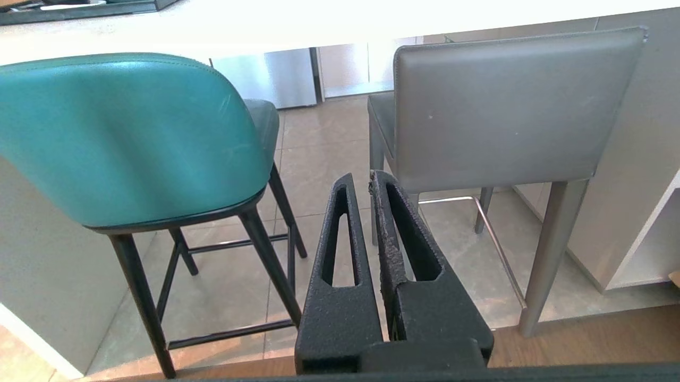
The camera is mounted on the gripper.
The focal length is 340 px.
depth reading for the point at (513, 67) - 0.510 metres
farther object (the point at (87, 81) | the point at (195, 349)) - the point at (195, 349)
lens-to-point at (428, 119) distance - 0.556 metres
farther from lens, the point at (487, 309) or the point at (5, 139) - the point at (487, 309)
